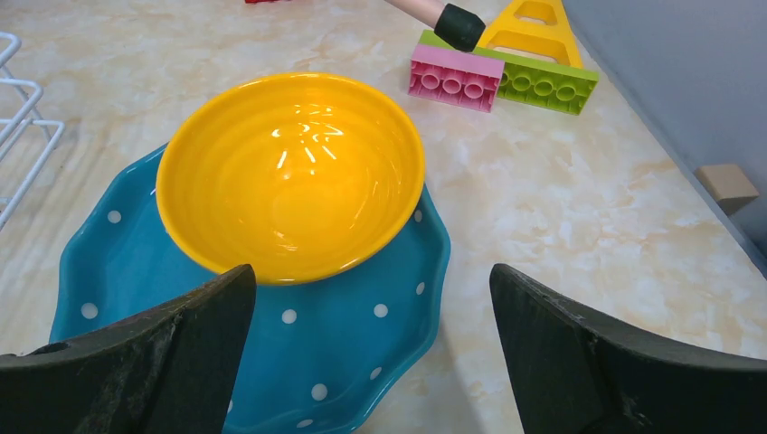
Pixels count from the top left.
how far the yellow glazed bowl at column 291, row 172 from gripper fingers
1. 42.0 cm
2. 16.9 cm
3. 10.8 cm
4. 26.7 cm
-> 3
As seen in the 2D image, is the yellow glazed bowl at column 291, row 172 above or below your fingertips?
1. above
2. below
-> 1
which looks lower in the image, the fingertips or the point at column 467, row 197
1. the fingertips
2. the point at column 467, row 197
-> 1
